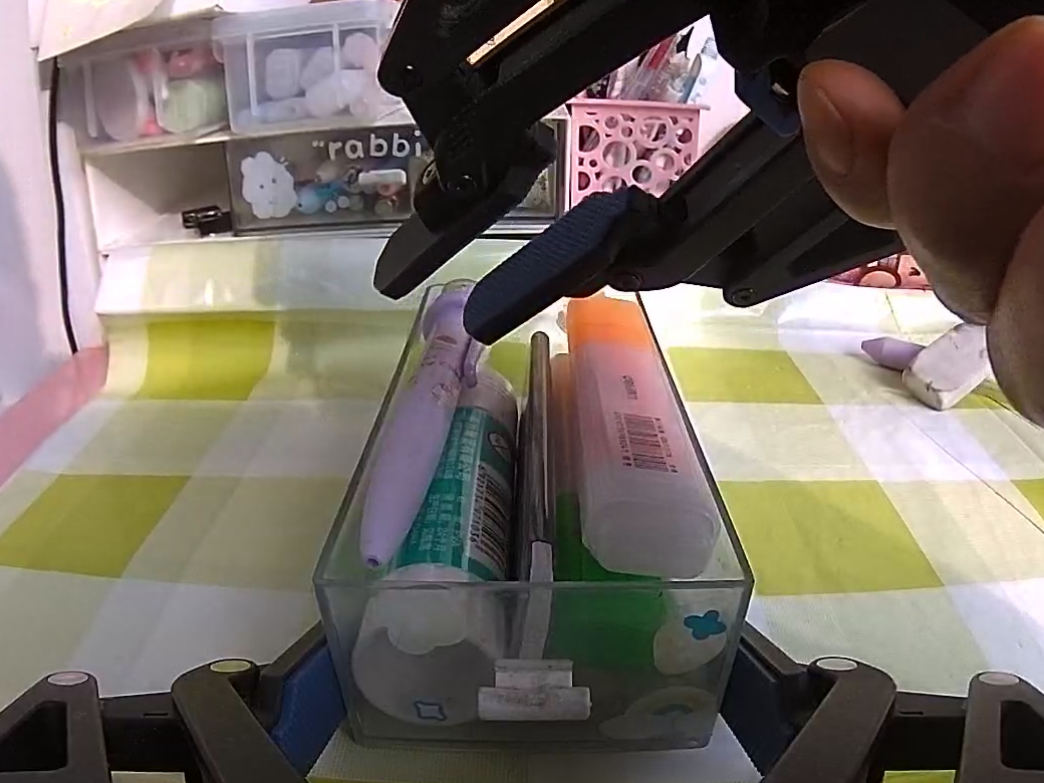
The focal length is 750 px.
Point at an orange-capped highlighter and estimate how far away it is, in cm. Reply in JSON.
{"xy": [648, 516], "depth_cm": 12.2}
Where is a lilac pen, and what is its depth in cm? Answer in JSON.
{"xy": [420, 421], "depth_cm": 14.9}
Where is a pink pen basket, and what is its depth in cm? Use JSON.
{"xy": [642, 145], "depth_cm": 36.9}
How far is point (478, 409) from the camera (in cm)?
16.4
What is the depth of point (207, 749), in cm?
7.4
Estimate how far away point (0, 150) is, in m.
0.381
